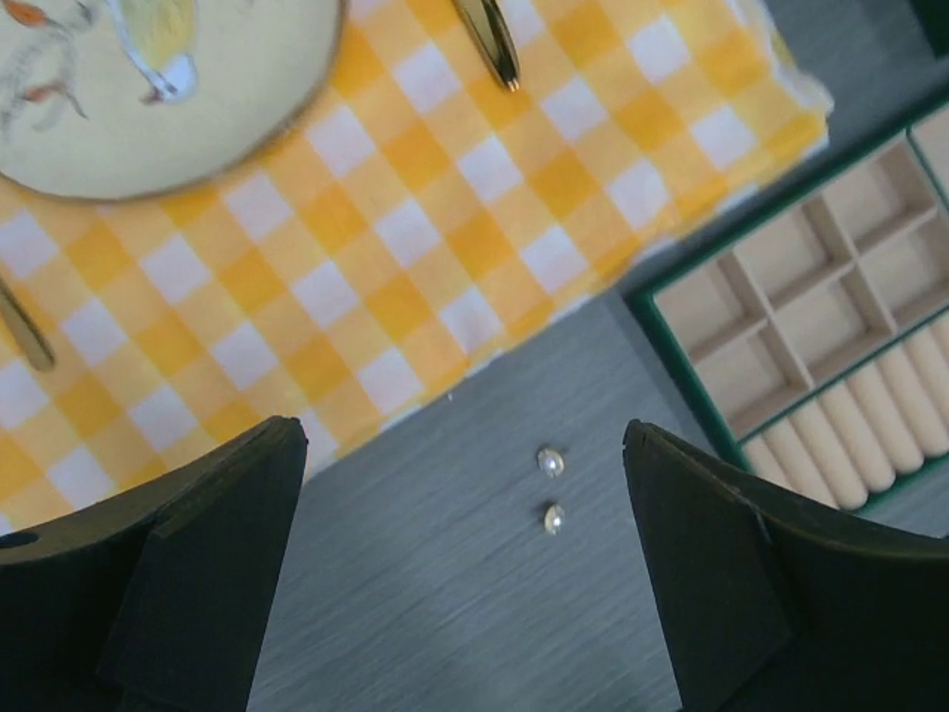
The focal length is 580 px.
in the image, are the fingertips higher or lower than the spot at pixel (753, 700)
higher

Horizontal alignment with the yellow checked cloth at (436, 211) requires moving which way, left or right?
left

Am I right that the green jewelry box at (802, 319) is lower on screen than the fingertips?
no

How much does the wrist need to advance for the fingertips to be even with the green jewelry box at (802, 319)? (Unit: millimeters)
121

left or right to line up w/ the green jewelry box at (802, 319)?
right

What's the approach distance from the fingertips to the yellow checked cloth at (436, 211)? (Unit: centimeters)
15.2

